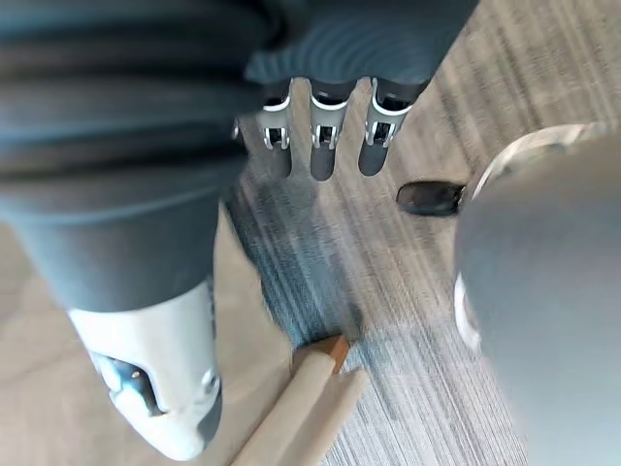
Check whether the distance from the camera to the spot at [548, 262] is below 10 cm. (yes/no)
No
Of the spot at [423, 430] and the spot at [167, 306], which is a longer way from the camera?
The spot at [423, 430]
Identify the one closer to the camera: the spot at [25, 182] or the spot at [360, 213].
The spot at [25, 182]
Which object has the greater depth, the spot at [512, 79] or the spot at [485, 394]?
The spot at [485, 394]
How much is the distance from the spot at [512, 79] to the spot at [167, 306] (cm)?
68.7 cm
